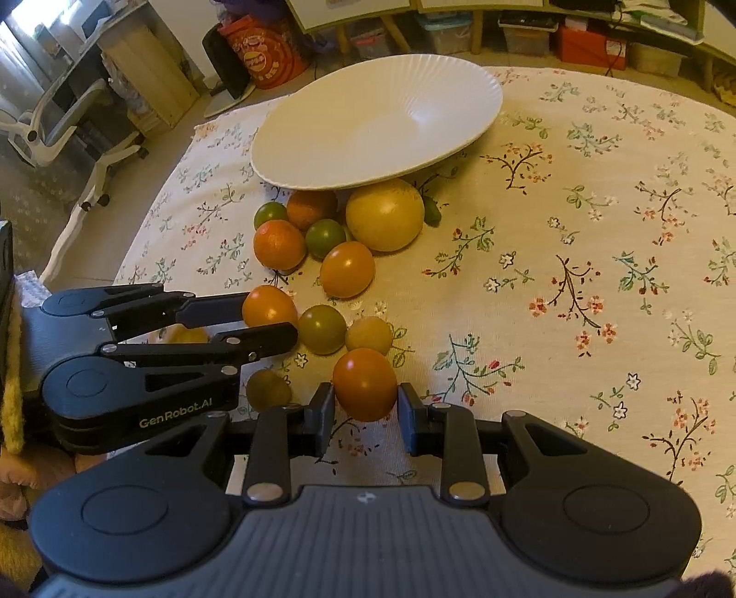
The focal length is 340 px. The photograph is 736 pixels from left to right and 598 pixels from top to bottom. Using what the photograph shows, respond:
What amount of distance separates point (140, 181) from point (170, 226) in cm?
130.0

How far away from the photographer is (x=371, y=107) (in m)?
0.284

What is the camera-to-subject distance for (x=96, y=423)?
8.2 cm

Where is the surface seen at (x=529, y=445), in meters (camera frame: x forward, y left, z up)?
(0.069, -0.038, -0.031)

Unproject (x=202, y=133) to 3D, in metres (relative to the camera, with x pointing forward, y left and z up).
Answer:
(0.401, 0.232, 0.257)

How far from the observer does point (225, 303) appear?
0.663 feet

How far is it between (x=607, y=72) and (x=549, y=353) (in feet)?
3.425

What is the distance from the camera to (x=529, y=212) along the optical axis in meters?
0.197

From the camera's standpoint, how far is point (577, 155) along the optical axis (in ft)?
0.659

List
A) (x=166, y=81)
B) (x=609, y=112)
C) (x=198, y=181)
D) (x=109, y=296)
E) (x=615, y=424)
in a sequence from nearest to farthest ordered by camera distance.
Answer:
(x=615, y=424) → (x=109, y=296) → (x=609, y=112) → (x=198, y=181) → (x=166, y=81)

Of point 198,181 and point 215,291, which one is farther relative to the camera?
point 198,181

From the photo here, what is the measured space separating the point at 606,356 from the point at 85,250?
180.8cm

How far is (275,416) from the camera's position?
0.089m

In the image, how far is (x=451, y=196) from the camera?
22.4 cm

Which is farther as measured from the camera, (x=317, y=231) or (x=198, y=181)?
(x=198, y=181)

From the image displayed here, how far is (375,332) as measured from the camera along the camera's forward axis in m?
0.183

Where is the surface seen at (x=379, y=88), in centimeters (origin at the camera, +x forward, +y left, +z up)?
(28.2, -1.5, 21.8)

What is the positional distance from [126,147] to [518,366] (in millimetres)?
2018

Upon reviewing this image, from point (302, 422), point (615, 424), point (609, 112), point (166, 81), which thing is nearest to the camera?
point (302, 422)

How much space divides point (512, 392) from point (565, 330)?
45mm

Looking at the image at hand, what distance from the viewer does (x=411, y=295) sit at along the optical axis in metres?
0.207

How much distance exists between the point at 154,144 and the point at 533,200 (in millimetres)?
1838

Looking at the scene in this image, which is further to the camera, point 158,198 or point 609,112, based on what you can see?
point 158,198
